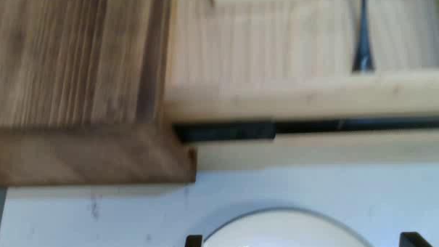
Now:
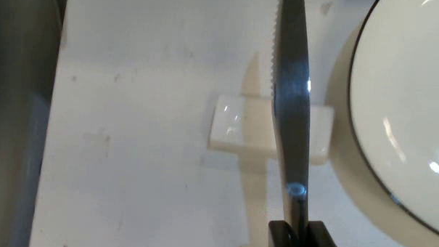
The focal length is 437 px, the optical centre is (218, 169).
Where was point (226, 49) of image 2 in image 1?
out of view
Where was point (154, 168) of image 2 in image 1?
out of view
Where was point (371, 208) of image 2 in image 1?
out of view
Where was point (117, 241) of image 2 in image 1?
out of view
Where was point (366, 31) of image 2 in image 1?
out of view
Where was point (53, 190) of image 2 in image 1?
out of view
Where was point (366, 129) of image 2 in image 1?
out of view
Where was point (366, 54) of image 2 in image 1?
out of view
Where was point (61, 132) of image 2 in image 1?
out of view
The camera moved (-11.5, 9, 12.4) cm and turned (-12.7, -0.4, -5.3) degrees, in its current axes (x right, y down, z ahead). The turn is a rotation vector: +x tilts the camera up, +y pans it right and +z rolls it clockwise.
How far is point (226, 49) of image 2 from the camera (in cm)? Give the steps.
Match in image 1: out of view, so can't triangulate
Depth ≈ 30.3 cm
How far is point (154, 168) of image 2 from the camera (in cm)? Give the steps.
Match in image 1: out of view, so can't triangulate
Depth ≈ 29.5 cm
